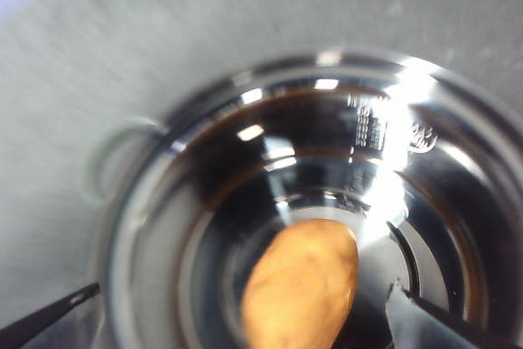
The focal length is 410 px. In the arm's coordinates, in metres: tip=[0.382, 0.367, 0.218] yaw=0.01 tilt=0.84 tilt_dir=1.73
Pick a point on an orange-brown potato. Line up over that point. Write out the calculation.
Orange-brown potato: at (300, 293)
Where the gripper would land: (273, 342)
Gap right in the picture ≈ 0.015 m
Gap up in the picture ≈ 0.023 m
Picture right, in the arm's axes = (cos(yaw), sin(yaw)) = (cos(0.01), sin(0.01)) = (1.000, 0.010)
Picture up, in the arm's axes = (-sin(yaw), cos(yaw)) = (-0.010, 1.000)
Move = gap right × picture right + gap up × picture up = 0.015 × (1.000, 0.010) + 0.023 × (-0.010, 1.000) = (0.015, 0.023) m
Target = tip + move = (0.382, 0.367) + (0.015, 0.023) = (0.397, 0.390) m
Distance to move = √(0.015² + 0.023²) = 0.027 m
Lined up already (within 0.02 m)? 0.027 ≥ 0.02, so no
